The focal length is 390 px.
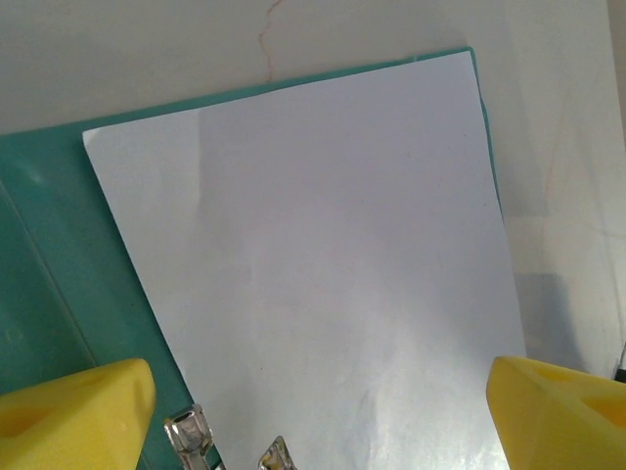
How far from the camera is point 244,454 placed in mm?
123

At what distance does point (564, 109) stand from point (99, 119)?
0.37 meters

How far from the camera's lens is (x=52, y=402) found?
0.07m

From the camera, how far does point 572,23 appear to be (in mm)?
346

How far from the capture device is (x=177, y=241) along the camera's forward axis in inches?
4.27

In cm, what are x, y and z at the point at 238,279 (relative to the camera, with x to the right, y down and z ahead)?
(-2.4, 1.4, 12.2)

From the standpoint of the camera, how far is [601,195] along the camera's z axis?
41.2 cm

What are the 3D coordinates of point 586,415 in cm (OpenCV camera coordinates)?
(4.5, 3.0, 6.3)

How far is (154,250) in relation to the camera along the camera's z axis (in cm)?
10.4

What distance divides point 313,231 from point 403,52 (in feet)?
0.34

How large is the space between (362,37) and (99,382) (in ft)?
0.51

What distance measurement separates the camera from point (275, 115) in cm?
13.1

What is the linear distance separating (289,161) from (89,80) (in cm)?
6.3

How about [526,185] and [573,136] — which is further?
[573,136]

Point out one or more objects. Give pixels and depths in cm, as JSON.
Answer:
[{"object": "metal clip", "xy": [190, 439], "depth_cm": 9.9}]

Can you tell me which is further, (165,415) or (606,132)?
(606,132)

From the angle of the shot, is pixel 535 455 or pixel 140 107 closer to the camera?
pixel 535 455

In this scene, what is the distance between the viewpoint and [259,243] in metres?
0.13
